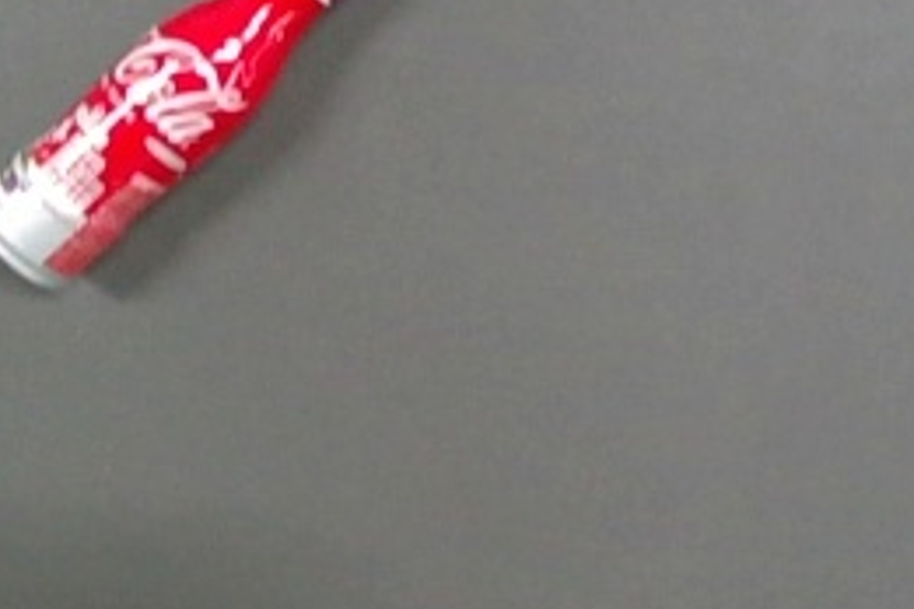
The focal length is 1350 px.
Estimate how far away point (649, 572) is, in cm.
61.3
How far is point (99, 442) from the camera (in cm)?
59.9
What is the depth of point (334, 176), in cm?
59.5
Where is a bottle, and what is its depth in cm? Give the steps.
Location: (197, 75)
Opposite edges: (130, 54), (217, 150)
Span in pixels = sqrt((217 - 130)^2 + (150 - 54)^2) = 130 px
True span ≈ 5.1 cm
Depth = focal length * true span / span in pixels = 1350 * 5.1 / 130 = 53.0 cm
